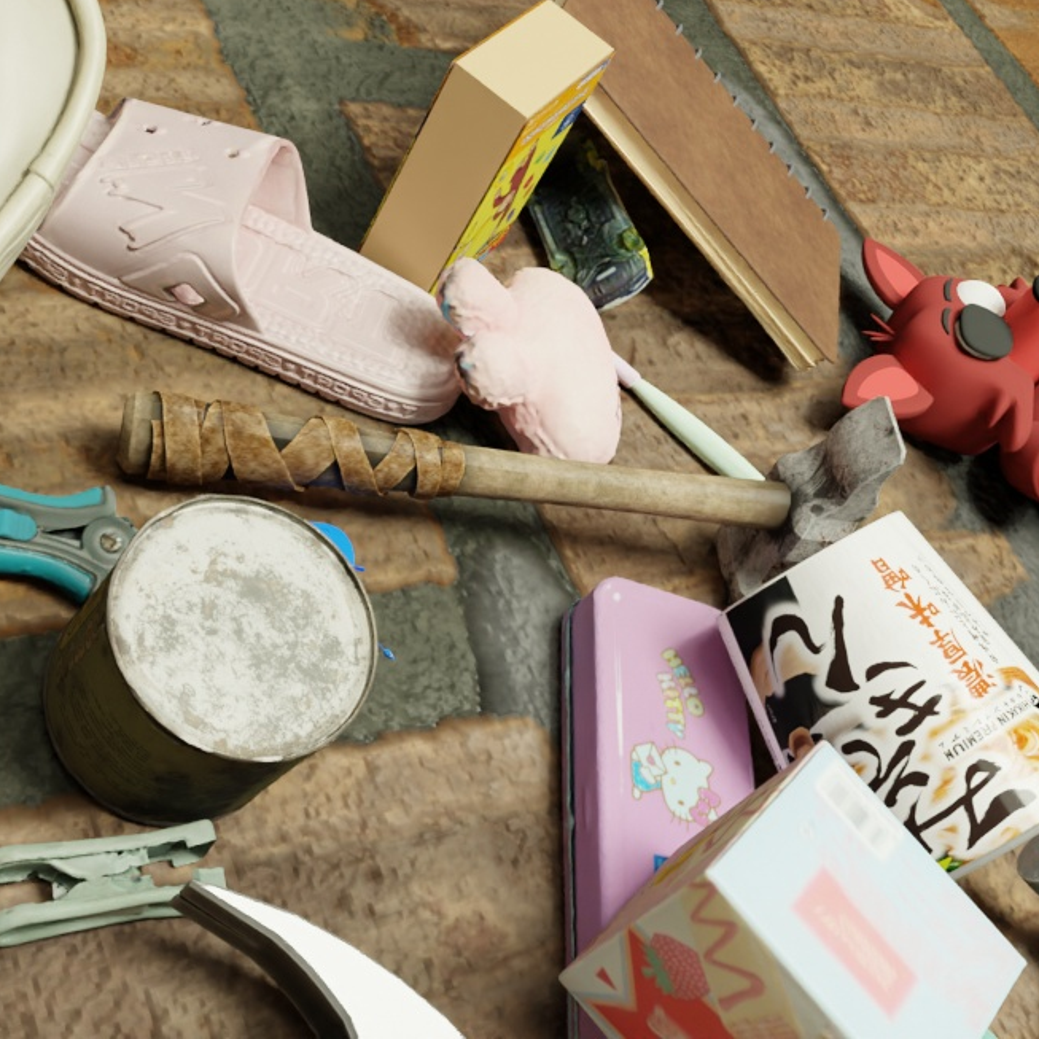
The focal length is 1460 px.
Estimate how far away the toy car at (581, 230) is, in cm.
75.7
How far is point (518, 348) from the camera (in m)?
0.62
